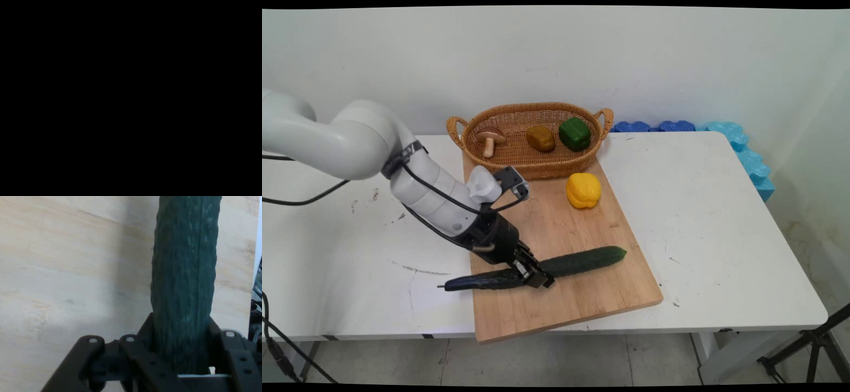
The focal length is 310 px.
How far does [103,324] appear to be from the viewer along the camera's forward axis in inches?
8.38

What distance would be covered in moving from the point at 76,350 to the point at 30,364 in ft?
0.22

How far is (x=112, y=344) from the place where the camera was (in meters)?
0.16

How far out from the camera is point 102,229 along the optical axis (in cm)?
22.7

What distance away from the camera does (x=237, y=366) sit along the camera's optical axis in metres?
0.12

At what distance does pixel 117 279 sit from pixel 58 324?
0.173 feet

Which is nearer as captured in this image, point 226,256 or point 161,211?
point 161,211

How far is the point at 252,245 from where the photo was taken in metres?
0.28

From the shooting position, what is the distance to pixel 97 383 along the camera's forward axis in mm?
145

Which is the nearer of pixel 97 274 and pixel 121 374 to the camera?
pixel 121 374

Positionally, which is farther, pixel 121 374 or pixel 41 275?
pixel 41 275

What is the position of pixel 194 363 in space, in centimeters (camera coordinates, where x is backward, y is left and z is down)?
(-16.1, -3.3, 3.6)

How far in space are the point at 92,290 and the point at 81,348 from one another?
0.08 meters

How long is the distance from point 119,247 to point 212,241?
8.1 centimetres

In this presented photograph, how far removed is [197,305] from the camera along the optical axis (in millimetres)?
163

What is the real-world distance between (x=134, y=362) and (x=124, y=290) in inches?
4.08

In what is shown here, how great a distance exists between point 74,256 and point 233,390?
0.14 meters

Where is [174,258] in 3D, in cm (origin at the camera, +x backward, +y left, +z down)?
(-16.5, -2.3, -1.9)

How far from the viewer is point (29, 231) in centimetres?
20.8

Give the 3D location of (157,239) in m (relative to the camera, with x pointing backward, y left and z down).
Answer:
(-0.174, -0.015, -0.031)

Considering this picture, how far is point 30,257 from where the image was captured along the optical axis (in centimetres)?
20.4
